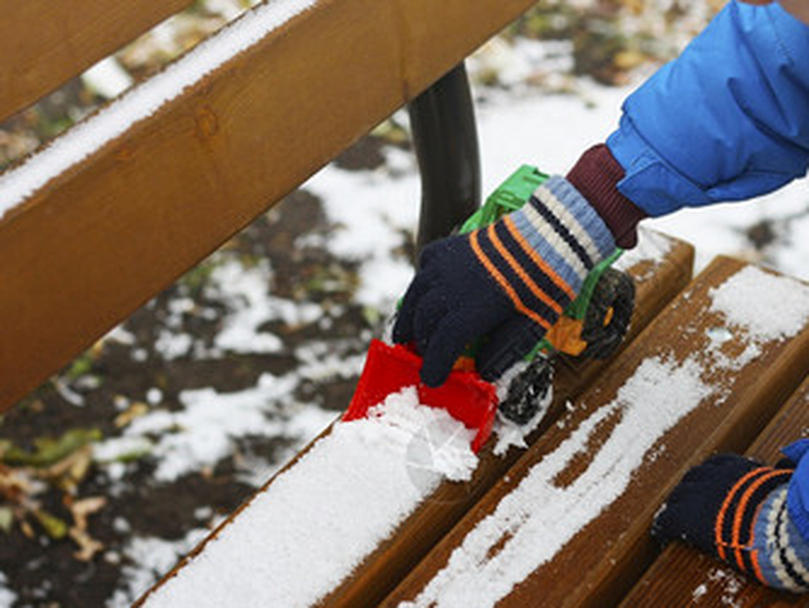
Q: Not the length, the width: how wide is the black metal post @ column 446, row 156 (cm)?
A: 4.0 centimetres
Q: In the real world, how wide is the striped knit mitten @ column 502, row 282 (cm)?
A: 6.8 centimetres
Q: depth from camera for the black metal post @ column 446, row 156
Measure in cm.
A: 111.4 centimetres
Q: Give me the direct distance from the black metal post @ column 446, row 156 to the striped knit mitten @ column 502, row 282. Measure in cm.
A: 23.3 centimetres
